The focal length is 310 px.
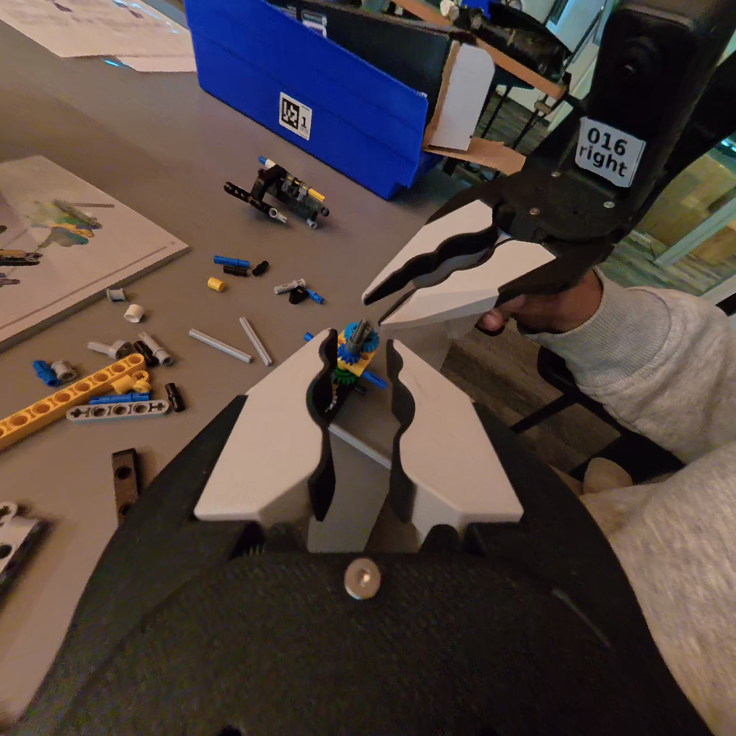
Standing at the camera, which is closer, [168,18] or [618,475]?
[618,475]

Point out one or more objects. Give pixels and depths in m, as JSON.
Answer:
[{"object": "small gear build", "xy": [354, 354], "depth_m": 0.170}]

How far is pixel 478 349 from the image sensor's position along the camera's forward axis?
4.598 feet

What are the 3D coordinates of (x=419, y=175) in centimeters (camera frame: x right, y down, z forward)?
(6.0, -22.6, 36.1)

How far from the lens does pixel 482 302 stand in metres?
0.167

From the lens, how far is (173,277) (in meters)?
0.207

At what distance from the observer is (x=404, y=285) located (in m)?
0.186

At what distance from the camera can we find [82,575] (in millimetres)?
118

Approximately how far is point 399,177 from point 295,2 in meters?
0.195

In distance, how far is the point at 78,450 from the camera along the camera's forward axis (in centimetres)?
13.8

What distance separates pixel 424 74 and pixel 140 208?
11.71 inches

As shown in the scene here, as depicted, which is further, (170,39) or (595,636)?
(170,39)

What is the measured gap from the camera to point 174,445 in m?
0.152

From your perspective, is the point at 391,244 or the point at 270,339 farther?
the point at 391,244

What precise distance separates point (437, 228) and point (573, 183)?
0.294 feet

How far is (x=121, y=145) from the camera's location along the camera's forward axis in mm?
265

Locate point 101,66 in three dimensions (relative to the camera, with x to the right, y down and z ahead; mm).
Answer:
(-280, -317, 324)

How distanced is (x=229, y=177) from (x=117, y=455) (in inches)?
10.51
